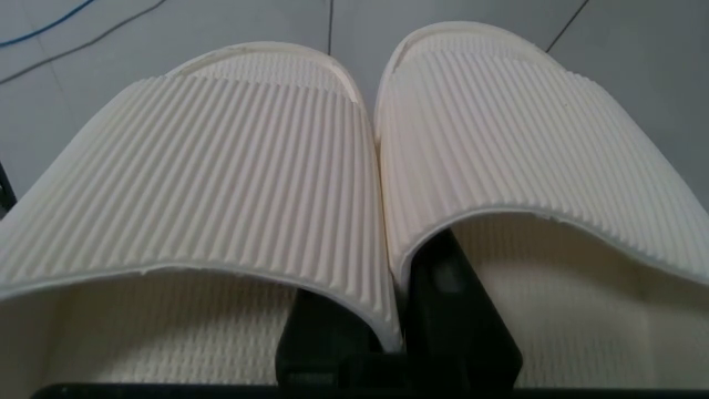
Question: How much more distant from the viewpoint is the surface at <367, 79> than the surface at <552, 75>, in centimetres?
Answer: 36.3

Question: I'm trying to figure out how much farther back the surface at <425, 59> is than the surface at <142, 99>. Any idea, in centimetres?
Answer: 3.1

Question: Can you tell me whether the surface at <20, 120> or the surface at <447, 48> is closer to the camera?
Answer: surface at <447, 48>

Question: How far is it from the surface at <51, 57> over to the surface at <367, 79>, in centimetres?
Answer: 78.6

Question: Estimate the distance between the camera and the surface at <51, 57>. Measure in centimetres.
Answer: 81.3

